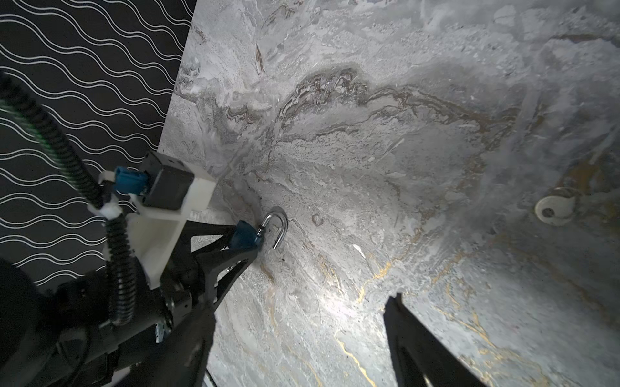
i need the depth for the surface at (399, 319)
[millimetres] That's 80 millimetres.
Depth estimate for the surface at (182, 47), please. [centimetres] Somewhere near 54.9 centimetres.
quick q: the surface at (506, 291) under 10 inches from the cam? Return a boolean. true
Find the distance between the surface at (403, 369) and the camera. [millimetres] Maybe 80 millimetres.
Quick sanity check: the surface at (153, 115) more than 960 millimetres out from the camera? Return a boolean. false
